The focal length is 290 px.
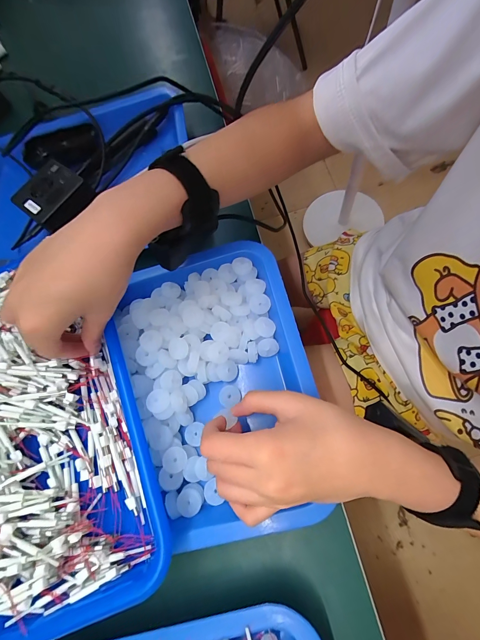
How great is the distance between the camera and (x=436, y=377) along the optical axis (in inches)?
15.11

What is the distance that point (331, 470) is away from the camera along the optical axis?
0.194 m

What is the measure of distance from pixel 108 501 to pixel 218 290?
0.684 ft

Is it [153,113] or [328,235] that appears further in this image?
[328,235]

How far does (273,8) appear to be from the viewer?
1.908 metres

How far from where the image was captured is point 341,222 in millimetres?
1135

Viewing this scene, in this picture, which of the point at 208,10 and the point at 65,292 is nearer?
the point at 65,292

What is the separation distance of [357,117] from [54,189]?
0.346m

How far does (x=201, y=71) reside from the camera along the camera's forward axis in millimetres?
1006

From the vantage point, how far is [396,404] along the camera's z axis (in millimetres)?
428

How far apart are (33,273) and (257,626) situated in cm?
29.3

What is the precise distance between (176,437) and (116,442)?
0.173 ft

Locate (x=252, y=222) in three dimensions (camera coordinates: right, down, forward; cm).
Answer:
(1.5, -11.6, 35.0)

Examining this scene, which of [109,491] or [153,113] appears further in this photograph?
[153,113]

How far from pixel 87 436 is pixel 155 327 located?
0.374 ft

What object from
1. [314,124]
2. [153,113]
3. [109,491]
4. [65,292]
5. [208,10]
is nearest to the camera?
[65,292]

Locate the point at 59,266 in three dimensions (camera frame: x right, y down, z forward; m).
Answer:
(-0.120, -0.036, 0.195)

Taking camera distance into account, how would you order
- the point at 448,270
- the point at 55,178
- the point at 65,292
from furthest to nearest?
the point at 55,178
the point at 448,270
the point at 65,292

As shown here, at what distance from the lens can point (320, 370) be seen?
1.485ft

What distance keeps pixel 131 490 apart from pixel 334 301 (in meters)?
0.447

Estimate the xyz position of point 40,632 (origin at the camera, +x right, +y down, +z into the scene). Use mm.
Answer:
(-136, 212, 199)

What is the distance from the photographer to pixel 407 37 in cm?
20.8

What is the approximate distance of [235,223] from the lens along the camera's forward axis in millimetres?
339
